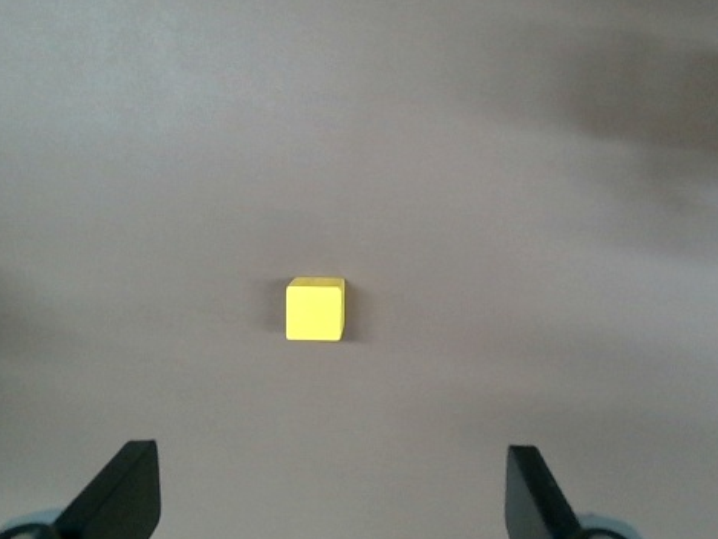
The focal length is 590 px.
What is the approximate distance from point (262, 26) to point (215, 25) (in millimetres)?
45

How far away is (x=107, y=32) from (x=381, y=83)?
0.263 meters

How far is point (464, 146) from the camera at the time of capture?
55.2 centimetres

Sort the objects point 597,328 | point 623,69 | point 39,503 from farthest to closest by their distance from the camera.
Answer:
point 39,503 → point 597,328 → point 623,69

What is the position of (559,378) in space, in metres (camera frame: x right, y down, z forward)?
(0.198, 0.108, 0.583)

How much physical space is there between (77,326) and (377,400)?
30.9 centimetres

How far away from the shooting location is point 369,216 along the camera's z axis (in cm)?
56.8

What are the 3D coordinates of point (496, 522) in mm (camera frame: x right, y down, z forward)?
(142, 259, 611)

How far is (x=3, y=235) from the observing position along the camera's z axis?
0.590m

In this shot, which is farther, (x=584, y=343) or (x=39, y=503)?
(x=39, y=503)

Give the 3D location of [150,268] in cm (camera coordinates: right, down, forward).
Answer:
(-20.4, -0.1, 58.8)

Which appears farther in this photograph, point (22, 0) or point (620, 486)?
point (620, 486)

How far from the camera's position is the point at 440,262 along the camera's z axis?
571 millimetres

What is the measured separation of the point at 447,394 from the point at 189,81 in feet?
1.287

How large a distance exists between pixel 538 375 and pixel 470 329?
0.268ft

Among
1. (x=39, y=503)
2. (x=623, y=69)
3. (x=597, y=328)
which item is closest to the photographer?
(x=623, y=69)

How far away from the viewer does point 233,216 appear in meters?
0.575

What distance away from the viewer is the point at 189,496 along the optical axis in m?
0.625

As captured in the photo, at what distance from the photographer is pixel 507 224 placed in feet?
1.842

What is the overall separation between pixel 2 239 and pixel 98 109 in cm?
16.3

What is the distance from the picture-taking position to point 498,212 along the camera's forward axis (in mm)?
560

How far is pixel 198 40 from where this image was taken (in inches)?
21.62
